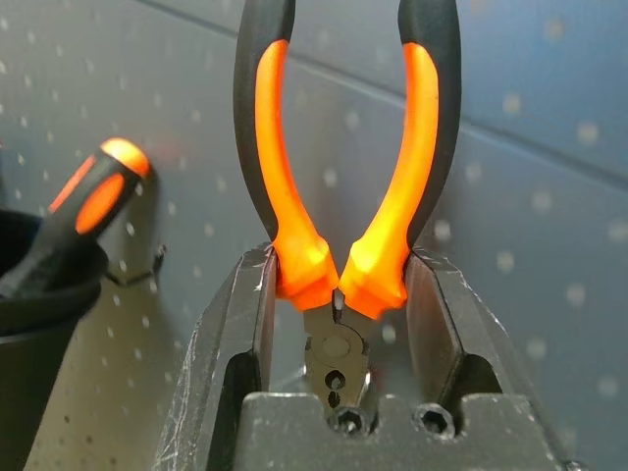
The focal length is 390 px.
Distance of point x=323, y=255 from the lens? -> Around 13 cm.
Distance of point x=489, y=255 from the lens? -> Around 14 cm.
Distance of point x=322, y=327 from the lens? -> Around 14 cm.
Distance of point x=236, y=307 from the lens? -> Around 10 cm.
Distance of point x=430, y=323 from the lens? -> Around 11 cm.
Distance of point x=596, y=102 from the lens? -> Around 12 cm.
